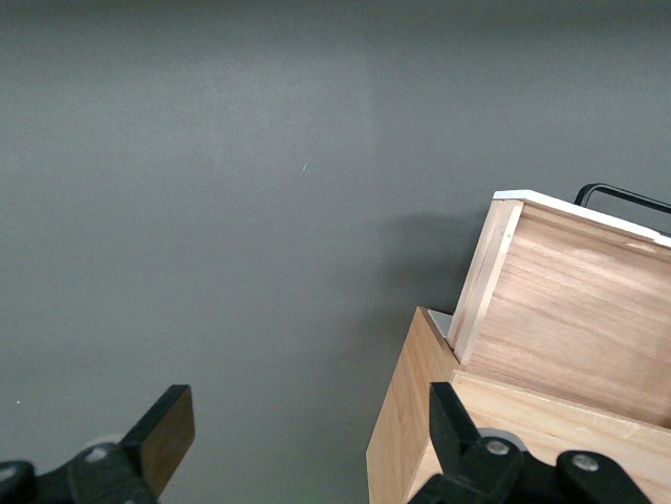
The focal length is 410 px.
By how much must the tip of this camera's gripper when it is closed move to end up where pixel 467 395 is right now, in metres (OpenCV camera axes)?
(0.135, 0.072, 0.228)

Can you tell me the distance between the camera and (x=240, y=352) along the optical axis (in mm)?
617

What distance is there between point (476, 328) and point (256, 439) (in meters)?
0.423

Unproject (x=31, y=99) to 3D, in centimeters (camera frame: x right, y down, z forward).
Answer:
(-41.4, -21.2, 54.3)

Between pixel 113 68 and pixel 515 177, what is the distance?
0.559m

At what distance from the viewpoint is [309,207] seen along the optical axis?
0.568m

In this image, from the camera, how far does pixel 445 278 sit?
0.587 metres

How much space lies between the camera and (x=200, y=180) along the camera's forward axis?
0.563 meters

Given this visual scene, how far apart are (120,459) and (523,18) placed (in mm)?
615

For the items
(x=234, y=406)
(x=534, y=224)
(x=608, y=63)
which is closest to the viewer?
(x=534, y=224)

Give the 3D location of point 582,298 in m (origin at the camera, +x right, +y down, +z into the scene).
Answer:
(0.280, 0.048, 0.464)

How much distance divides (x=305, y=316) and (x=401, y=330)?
5.63 inches

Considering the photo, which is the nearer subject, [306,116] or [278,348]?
[306,116]

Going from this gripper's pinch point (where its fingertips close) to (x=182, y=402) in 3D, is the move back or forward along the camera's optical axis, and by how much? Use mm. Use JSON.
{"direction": "back", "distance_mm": 23}

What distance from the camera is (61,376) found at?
63.1cm

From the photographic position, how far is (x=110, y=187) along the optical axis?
567 millimetres

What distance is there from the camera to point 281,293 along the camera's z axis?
596 millimetres

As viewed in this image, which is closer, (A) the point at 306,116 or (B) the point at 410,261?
(A) the point at 306,116

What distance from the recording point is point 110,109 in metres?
0.544

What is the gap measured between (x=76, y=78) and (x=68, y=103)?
0.035 meters

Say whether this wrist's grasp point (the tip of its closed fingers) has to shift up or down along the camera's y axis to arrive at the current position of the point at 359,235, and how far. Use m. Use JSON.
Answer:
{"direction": "up", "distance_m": 0.092}

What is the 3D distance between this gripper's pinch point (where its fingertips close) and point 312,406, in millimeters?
502

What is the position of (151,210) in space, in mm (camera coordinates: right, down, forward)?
(-265, -65, 573)

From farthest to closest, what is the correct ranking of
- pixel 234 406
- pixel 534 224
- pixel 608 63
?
pixel 234 406 → pixel 608 63 → pixel 534 224

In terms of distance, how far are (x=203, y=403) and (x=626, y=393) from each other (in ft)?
1.903

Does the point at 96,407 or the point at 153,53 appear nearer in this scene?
the point at 153,53

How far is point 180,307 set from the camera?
1.979 ft
